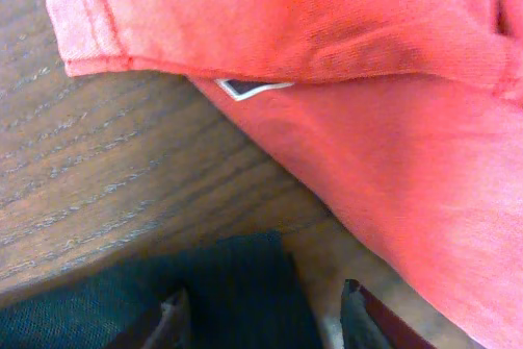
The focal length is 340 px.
how much to move the arm left or right and up or down so it lines up with the garment near <428, 124>
Answer in cm. Answer in JSON. Positive means right and up.
Answer: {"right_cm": 4.4, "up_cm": 4.9}
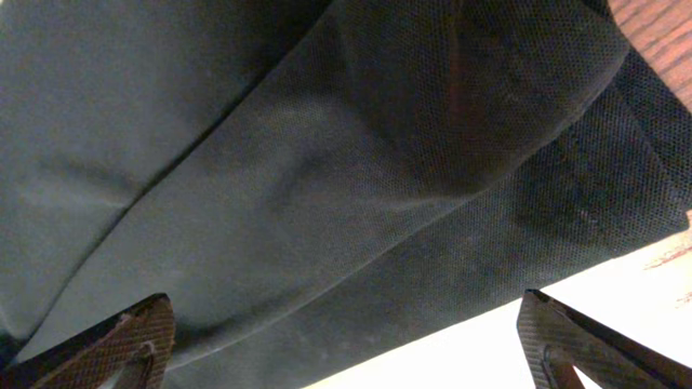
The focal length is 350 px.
how much to move the arm left or right and up or down so it lines up with the garment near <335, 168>
Answer in cm. Answer in JSON. Use signs: + is right and up.
Answer: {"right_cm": -0.3, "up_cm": 2.3}
